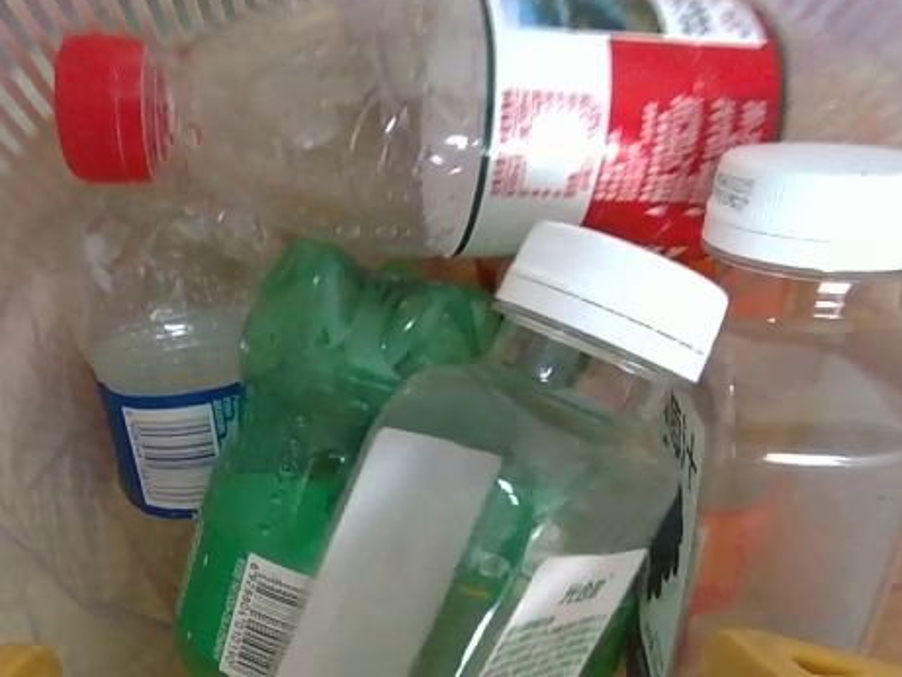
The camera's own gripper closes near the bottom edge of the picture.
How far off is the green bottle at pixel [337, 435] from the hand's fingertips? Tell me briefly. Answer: About 7.6 cm straight-line.
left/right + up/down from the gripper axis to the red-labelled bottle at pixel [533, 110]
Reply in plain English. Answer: 3.3 cm to the right and 5.5 cm up, then it's aligned.
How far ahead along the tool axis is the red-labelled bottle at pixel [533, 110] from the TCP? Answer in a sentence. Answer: The red-labelled bottle at pixel [533, 110] is 9.7 cm ahead.
